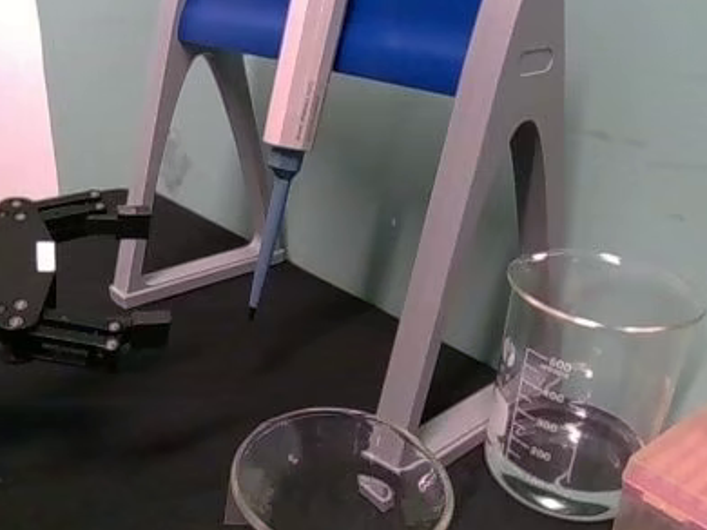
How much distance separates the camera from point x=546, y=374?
35.3 cm.
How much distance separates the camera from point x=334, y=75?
56.8 cm.
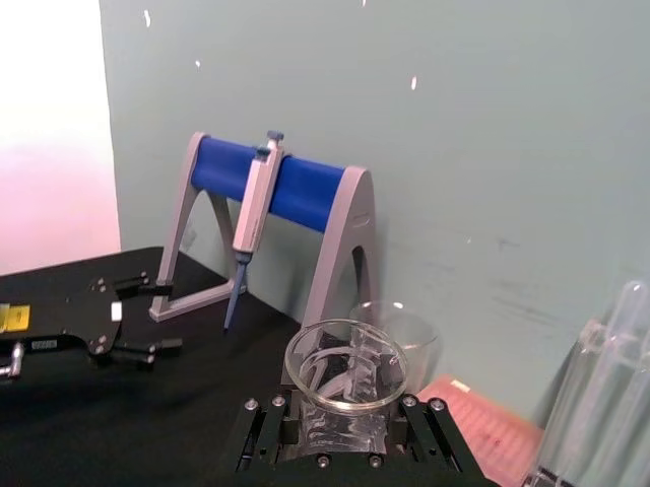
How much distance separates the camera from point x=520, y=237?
38.4 cm.
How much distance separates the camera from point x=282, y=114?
56.9 cm.
